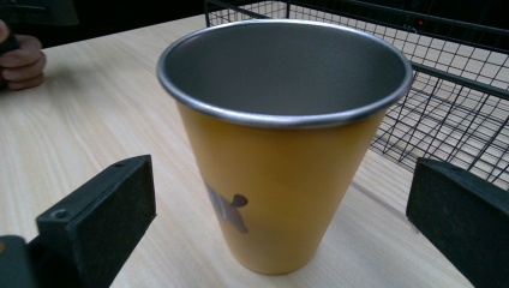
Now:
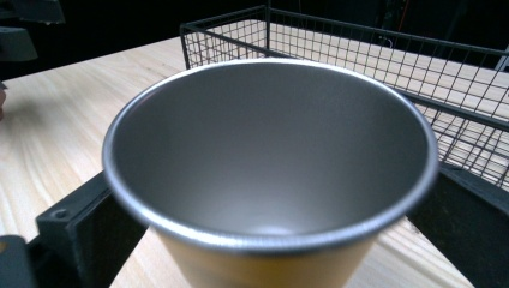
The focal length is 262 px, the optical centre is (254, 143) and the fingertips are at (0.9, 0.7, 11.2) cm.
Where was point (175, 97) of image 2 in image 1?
[208, 45]
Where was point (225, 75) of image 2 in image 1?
[248, 31]
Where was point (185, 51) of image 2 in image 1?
[208, 25]
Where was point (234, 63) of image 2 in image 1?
[257, 21]
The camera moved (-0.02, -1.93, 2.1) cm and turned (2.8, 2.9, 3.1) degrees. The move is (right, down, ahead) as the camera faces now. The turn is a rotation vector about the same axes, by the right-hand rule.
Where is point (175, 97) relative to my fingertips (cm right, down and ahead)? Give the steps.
Match in image 1: (208, 45)
Lens distortion: small
With the camera's turn undone = (208, 45) rotated by (-2.8, -2.9, -3.1) degrees = (190, 61)
Parallax in y = 61 - 97 = -36 px
Pixels from centre = 61 - 143 = -82 px
Depth = (focal length · move down - pixels from centre · move ahead) / parallax = (262 · (-1.93) - (-82) · 2.1) / (-36) = (-505.66 - (-172.2)) / (-36) = -333.46 / (-36) = 9.3 cm
Right of the camera = (x - centre x) · depth / focal length = (175 - 254) · 9.3 / 262 = -2.8 cm
Down from the camera = (y - centre y) · depth / focal length = (97 - 143) · 9.3 / 262 = -1.6 cm
Offset = (right, down, depth) - fingertips = (-2.8, -1.6, 9.3) - (0.9, 0.7, 11.2) = (-3.7, -2.3, -1.9) cm
Is that point where the fingertips would close? no
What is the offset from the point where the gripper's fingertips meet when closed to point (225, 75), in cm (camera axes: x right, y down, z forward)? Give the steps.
Match in image 1: (248, 31)
Lens distortion: small
With the camera's turn undone = (248, 31) rotated by (-2.8, -2.9, -3.1) degrees = (229, 46)
Parallax in y = 46 - 75 = -29 px
Pixels from centre = 46 - 143 = -97 px
Depth = (focal length · move down - pixels from centre · move ahead) / parallax = (262 · (-1.93) - (-97) · 2.1) / (-29) = (-505.66 - (-203.7)) / (-29) = -301.96 / (-29) = 10.4 cm
Right of the camera = (x - centre x) · depth / focal length = (225 - 254) · 10.4 / 262 = -1.2 cm
Down from the camera = (y - centre y) · depth / focal length = (75 - 143) · 10.4 / 262 = -2.7 cm
Offset = (right, down, depth) - fingertips = (-1.2, -2.7, 10.4) - (0.9, 0.7, 11.2) = (-2.1, -3.4, -0.8) cm
Is that point where the fingertips would close? no
